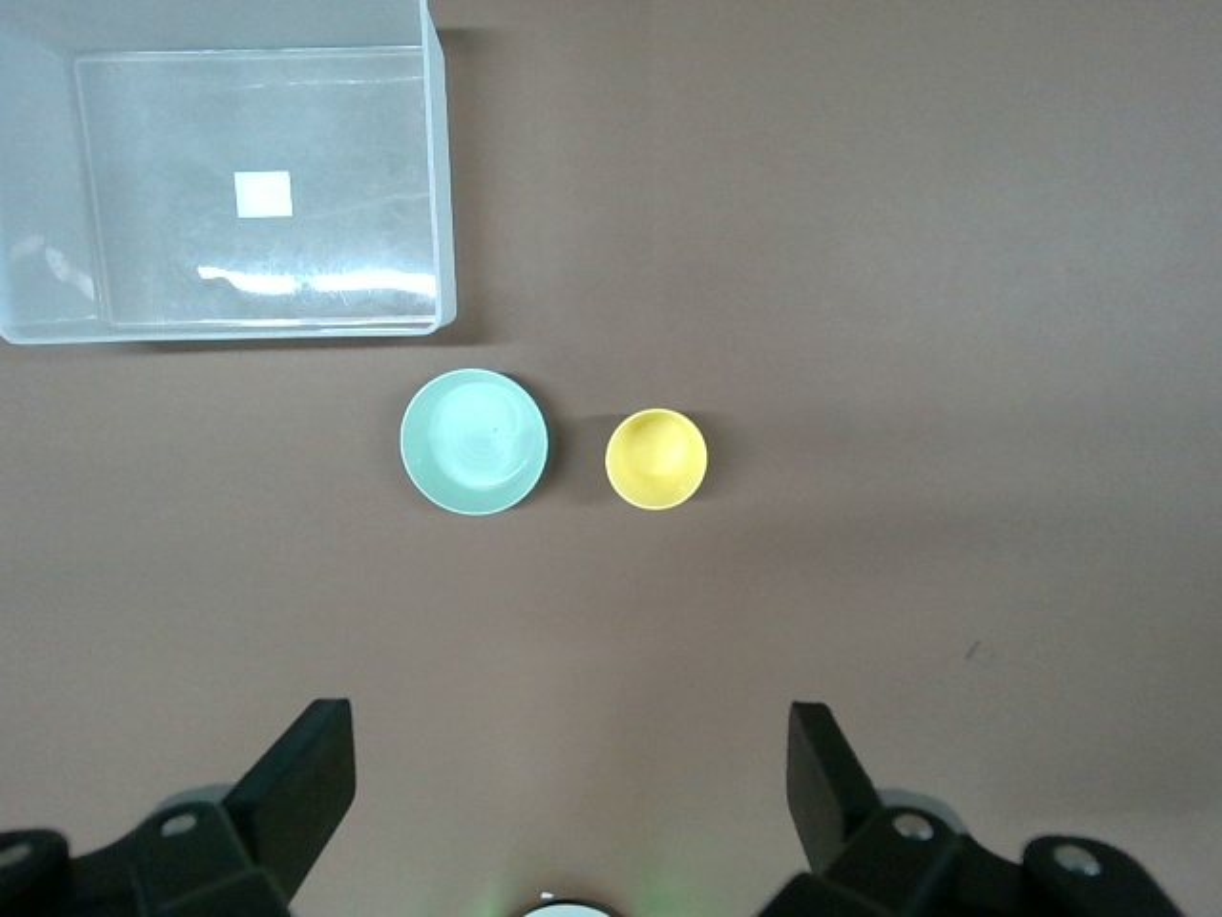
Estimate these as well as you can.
Quick one: is the green bowl seen at <472, 434> under 4 inches wide? Reply YES or NO. NO.
gripper aperture needed for the yellow cup seen at <655, 449>? Approximately 3.2 inches.
Judging from the image, how far is the box seen at <226, 167> from the green bowl seen at <472, 434>? I'd say 11.7 inches.
